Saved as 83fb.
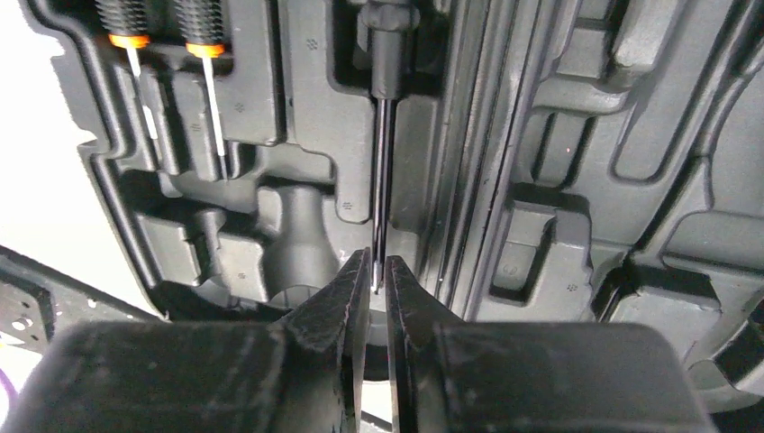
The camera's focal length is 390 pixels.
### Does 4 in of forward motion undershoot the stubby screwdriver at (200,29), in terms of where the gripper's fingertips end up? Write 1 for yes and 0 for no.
0

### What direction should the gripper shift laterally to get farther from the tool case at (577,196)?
left

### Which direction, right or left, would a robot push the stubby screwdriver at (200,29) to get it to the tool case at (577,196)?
right

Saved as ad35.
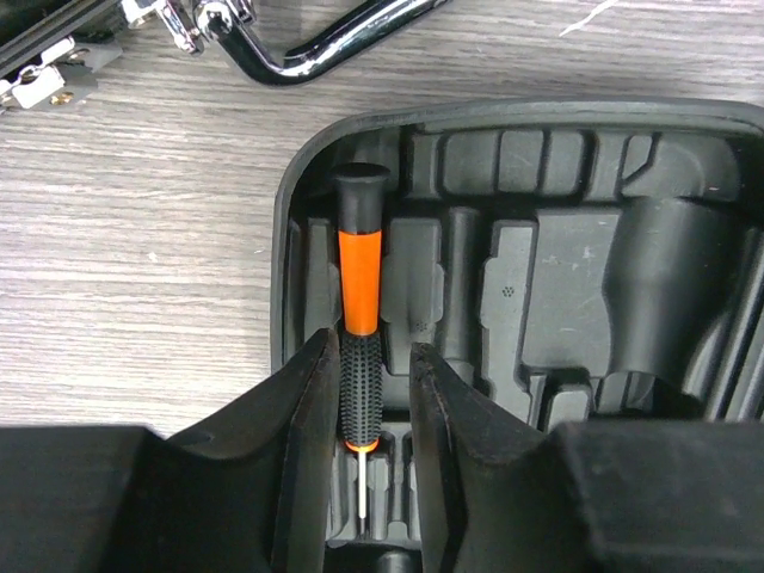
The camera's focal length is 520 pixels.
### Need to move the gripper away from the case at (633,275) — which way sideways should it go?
left

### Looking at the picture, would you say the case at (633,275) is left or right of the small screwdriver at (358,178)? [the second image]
right

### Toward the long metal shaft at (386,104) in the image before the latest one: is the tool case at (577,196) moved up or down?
up

